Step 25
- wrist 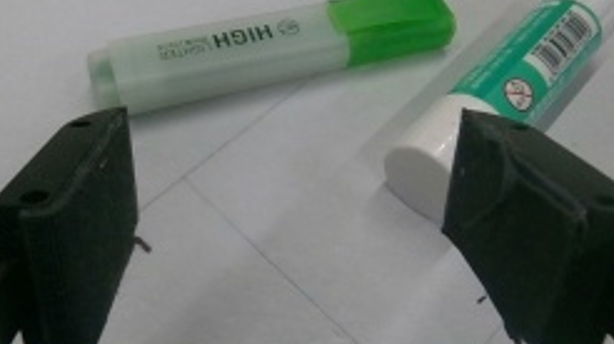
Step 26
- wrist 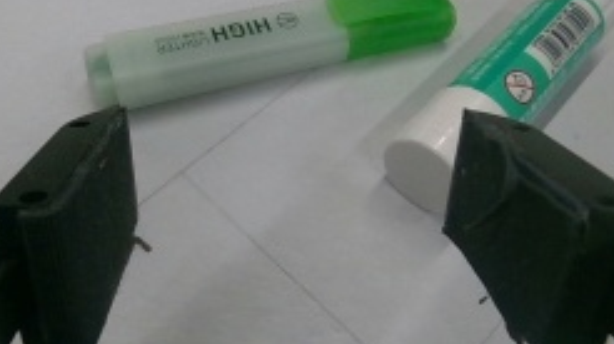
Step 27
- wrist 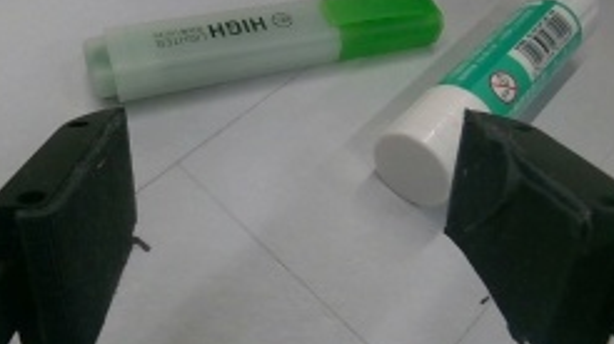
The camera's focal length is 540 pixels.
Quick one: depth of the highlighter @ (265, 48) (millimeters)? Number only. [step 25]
170
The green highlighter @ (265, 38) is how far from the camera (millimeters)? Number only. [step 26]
169
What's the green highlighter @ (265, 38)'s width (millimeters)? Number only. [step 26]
21
